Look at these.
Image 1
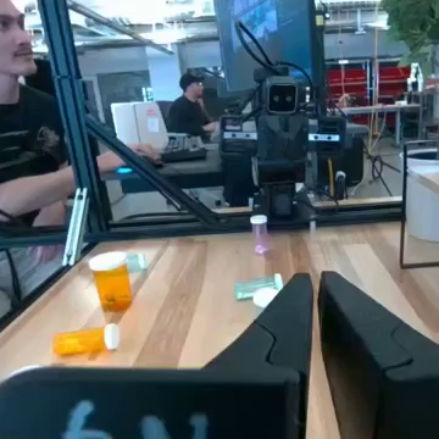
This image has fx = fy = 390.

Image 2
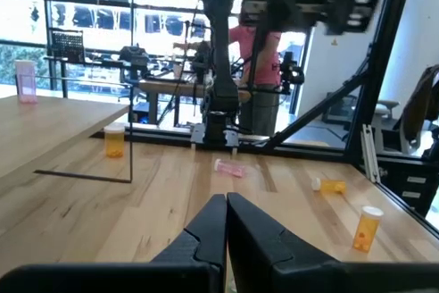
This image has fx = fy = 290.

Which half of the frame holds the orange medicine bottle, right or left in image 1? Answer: Left.
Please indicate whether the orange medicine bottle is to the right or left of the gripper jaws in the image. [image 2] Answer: Right.
